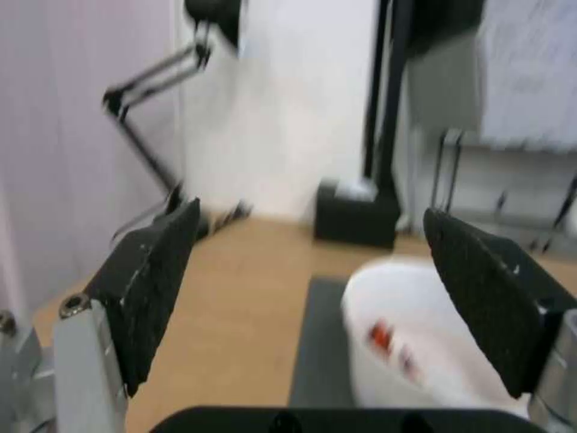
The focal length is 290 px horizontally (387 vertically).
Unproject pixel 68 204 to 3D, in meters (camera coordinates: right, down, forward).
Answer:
(-0.710, -0.031, 0.929)

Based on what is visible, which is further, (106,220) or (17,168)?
(106,220)

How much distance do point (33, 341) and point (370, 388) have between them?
0.31 meters

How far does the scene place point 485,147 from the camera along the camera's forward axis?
2.67 metres

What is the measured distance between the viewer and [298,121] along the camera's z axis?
0.81 metres

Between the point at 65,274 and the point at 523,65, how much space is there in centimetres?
315.9

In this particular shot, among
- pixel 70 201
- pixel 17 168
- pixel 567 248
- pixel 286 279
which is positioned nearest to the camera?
pixel 286 279

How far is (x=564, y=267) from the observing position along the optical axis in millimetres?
714

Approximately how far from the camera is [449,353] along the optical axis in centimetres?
42.4

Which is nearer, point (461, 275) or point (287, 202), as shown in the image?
point (461, 275)

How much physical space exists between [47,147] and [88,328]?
3.462ft

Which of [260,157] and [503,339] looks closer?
[503,339]

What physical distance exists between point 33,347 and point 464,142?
10.001ft

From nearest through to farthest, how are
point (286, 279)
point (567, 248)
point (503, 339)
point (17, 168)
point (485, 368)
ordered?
1. point (503, 339)
2. point (485, 368)
3. point (286, 279)
4. point (17, 168)
5. point (567, 248)

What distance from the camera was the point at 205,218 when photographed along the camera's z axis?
29.86 inches

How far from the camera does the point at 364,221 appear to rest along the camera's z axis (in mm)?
707

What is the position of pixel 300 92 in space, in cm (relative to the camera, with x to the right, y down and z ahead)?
(3.3, -25.4, 78.9)

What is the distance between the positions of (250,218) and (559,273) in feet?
2.57

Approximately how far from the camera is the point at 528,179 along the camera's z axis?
8.809 feet

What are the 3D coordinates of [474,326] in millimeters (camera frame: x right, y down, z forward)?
(61, 27, 94)

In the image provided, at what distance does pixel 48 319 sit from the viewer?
45.0 cm

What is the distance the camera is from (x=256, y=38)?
2.557ft

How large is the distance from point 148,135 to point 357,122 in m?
0.59
